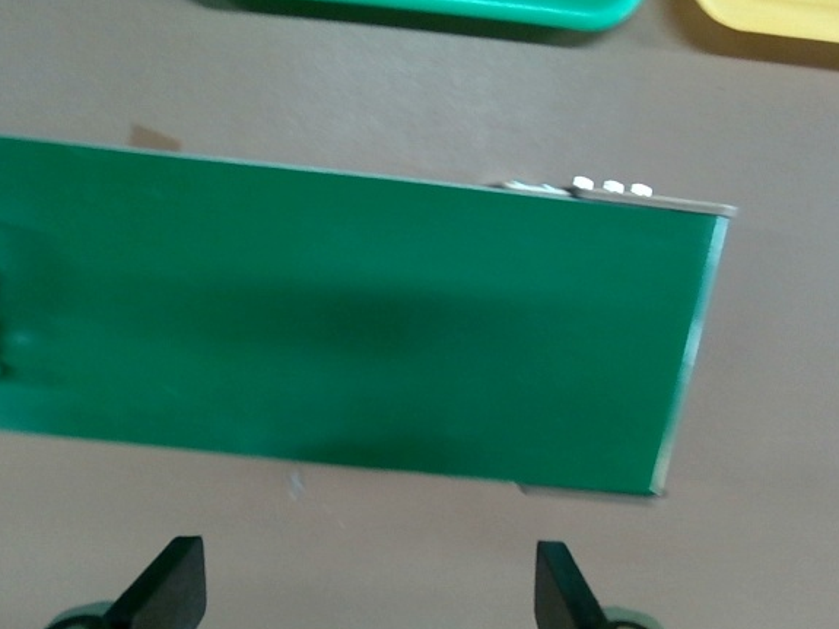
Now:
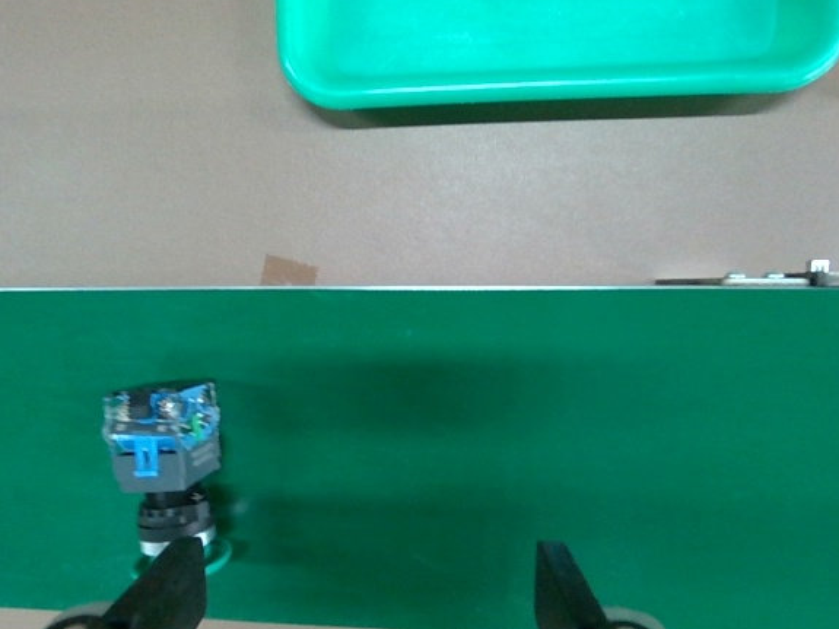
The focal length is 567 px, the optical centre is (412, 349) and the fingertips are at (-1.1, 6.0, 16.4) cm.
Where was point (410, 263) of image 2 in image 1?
[267, 147]
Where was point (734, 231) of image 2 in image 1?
[547, 151]
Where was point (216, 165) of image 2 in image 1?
[84, 28]
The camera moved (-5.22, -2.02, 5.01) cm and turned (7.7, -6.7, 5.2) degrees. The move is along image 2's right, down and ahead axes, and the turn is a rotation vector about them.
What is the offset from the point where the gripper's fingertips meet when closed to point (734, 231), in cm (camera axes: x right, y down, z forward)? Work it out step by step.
Match in image 1: (547, 151)
Lens distortion: small
With the camera's turn undone = (547, 151) rotated by (-7.7, 6.7, -5.2) degrees = (597, 214)
Parallax in x = 597 - 734 = -137 px
Pixels from centre = 597 - 412 = 185 px
Depth = (focal length * move right - pixels from centre * move ahead) / parallax = (567 * (-5.22) - 185 * 5.01) / (-137) = (-2959.74 - 926.85) / (-137) = -3886.59 / (-137) = 28.4 cm
Right of the camera ~ 16.3 cm
Down from the camera ~ -6.0 cm
Offset = (right, down, depth) - fingertips = (16.3, -6.0, 28.4) - (-1.1, 6.0, 16.4) = (17.4, -12.0, 12.0) cm
Would the fingertips close on that exact spot? no
